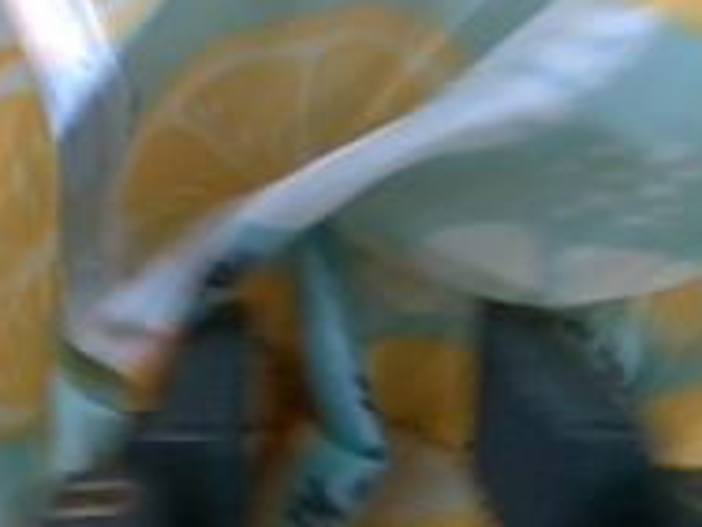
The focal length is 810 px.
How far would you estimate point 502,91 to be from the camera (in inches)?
3.13

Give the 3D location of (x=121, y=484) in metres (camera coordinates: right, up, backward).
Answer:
(-0.021, -0.020, -0.070)

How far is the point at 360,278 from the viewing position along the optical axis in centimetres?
9.7

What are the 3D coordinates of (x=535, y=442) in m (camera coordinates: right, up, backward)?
(0.018, -0.017, -0.079)

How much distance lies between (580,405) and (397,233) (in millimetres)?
28

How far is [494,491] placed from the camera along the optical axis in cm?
8.7

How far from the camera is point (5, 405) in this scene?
9.9 centimetres

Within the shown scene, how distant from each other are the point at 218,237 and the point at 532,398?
3.8 centimetres

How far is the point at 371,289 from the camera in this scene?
0.098 metres

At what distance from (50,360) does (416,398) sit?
4.7cm

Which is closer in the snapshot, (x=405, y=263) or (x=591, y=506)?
(x=591, y=506)

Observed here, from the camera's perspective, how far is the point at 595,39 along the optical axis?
7.8 centimetres

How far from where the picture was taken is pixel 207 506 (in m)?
0.072

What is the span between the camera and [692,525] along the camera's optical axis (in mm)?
65

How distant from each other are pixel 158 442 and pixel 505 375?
0.122 ft

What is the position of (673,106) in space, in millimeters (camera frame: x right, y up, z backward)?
(29, 14, -78)

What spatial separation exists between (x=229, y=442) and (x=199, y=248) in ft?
0.092

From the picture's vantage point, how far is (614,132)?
7.9cm
